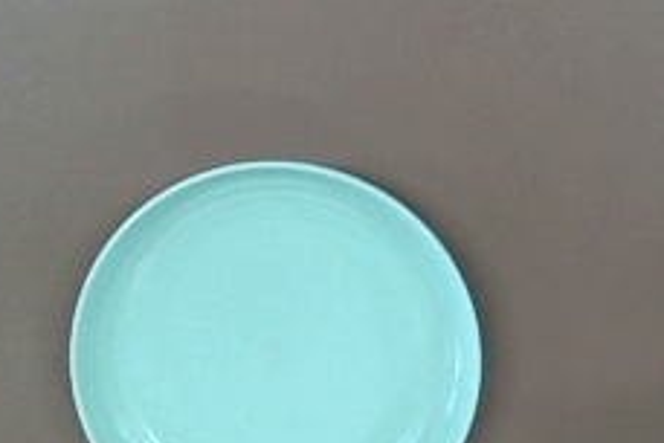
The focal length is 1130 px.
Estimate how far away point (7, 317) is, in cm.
56.3
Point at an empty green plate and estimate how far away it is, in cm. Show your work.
Location: (279, 363)
Edge pixels: (71, 360), (482, 360)
Size in pixels = 482 - 71 = 411 px
True size ~ 19.9 cm
Depth = focal length * true size / size in pixels = 1130 * 19.9 / 411 = 54.7 cm
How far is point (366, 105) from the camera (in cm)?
54.4
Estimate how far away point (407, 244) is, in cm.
54.4
